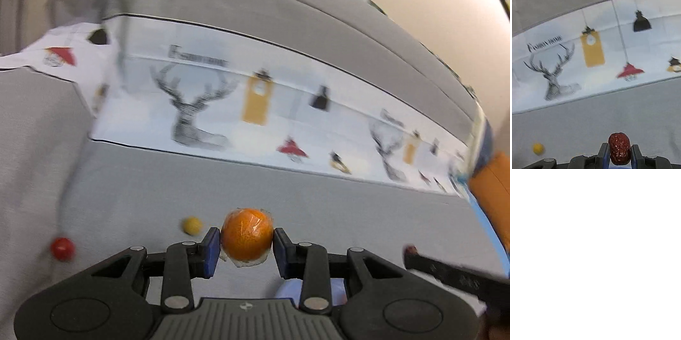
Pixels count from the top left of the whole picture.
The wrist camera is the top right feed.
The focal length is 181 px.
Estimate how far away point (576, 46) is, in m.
0.561
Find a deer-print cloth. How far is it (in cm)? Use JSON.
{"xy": [646, 45], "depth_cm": 53.8}
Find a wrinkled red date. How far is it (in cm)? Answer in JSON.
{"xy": [619, 152], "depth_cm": 13.2}
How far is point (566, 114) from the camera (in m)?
0.465
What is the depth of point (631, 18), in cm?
51.6
